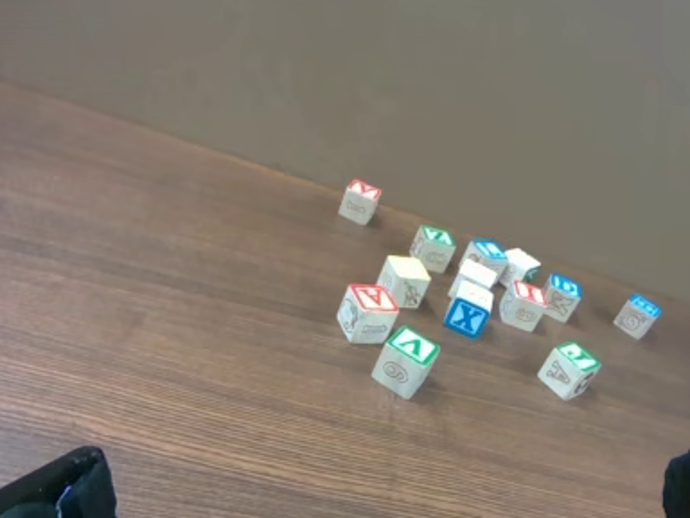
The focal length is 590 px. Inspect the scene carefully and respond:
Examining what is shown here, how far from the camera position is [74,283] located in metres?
0.378

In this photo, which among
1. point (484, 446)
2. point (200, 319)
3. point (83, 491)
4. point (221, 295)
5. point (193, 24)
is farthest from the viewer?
point (193, 24)

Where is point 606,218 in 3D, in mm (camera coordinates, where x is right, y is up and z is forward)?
(291, 45, 625)

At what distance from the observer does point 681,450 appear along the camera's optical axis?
416mm

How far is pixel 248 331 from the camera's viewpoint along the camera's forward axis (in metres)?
0.388

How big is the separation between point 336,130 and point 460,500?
39.4cm

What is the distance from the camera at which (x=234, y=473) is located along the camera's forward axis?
29.1 cm

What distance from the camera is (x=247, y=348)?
1.225ft

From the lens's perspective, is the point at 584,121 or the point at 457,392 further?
the point at 584,121

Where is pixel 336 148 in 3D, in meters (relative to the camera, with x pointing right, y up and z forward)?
(-0.007, 0.114, 0.608)

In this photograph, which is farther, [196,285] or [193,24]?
[193,24]

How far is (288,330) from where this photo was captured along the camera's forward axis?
402mm

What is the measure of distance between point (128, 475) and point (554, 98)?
19.38 inches

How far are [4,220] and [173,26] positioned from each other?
251 millimetres

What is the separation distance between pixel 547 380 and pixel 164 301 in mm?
285

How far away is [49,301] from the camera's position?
0.357 metres

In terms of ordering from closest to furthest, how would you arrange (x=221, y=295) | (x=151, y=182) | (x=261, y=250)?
(x=221, y=295)
(x=261, y=250)
(x=151, y=182)

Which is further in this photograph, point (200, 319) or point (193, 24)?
point (193, 24)

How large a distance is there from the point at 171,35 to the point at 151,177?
14.3cm

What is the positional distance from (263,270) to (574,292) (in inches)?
11.15

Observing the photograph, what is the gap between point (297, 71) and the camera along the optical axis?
571mm

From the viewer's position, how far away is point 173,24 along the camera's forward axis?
0.559 meters

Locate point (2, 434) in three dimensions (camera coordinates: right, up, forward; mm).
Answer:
(-154, -79, 275)
